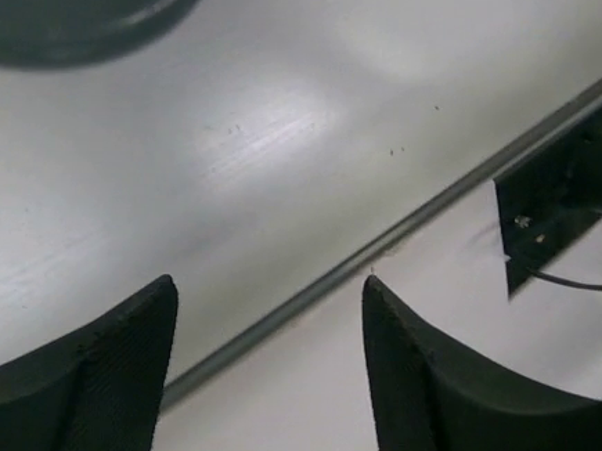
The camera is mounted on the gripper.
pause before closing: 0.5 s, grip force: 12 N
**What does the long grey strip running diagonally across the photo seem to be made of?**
It seems to be made of metal or smooth plastic.

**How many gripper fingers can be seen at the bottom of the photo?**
Two gripper fingers can be seen.

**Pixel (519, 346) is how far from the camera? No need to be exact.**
21 inches.

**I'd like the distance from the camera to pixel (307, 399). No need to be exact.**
15 inches or so.

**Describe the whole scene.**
The camera looks down at a pale, slightly shiny surface with a grey strip along its edge, running diagonally across the view. Two dark gripper fingers come in from the bottom, and part of a dark rounded object shows at the top left. Beyond the strip is another pale area, with a dark patch and a thin cable at the right.

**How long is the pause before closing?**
The pause before closing is 0.5 s.

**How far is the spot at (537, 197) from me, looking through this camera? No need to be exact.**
18 inches or so.

